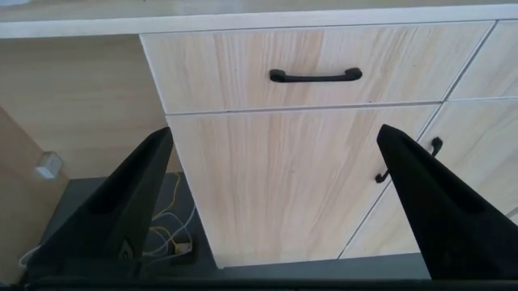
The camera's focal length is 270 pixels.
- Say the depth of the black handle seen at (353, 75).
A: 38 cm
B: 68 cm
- A
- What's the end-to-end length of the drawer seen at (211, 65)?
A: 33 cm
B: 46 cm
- B
